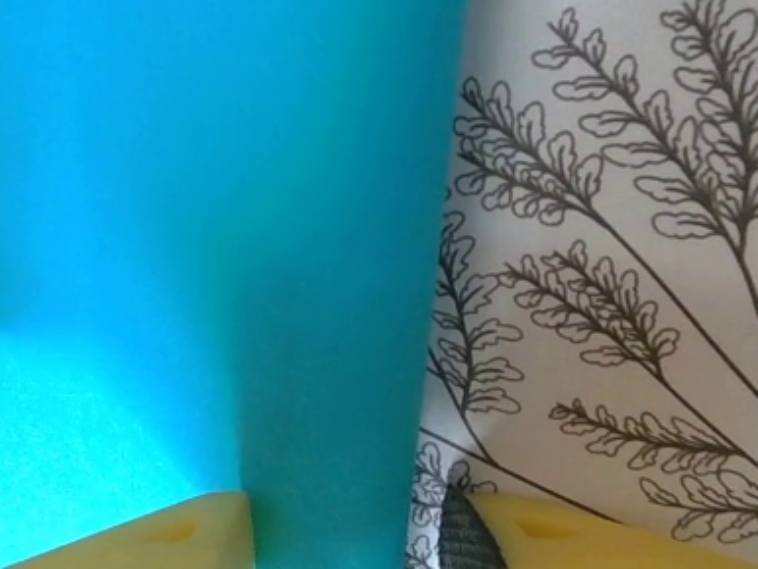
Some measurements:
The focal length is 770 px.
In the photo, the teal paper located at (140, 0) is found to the left of the gripper.
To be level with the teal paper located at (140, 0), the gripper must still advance 1.4 centimeters.
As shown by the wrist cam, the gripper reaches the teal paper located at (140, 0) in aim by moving up.
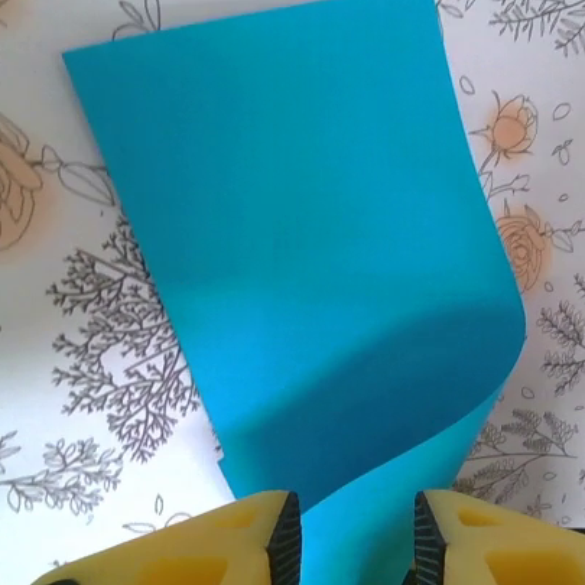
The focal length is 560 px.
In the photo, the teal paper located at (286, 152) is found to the left of the gripper.
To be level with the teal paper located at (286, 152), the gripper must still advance 6.9 centimeters.
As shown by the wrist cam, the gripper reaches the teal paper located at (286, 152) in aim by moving up.
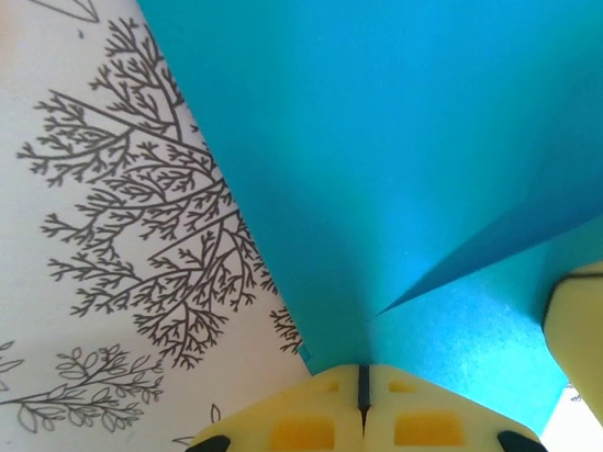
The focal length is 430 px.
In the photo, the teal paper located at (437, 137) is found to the right of the gripper.
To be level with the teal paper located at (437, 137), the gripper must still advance 1.3 centimeters.
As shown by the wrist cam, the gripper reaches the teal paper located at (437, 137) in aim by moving up.
